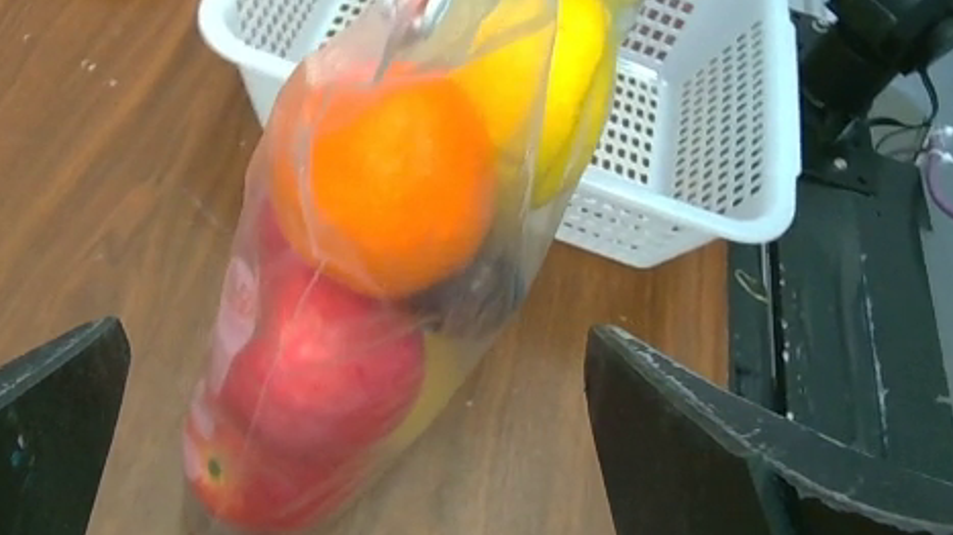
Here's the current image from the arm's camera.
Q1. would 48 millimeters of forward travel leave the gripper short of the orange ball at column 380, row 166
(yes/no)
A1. Yes

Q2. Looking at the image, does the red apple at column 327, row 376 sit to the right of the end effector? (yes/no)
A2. No

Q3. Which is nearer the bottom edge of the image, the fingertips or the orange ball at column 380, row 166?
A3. The fingertips

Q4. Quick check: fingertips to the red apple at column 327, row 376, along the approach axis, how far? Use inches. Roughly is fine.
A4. 2

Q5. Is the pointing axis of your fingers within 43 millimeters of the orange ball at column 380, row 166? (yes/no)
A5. Yes

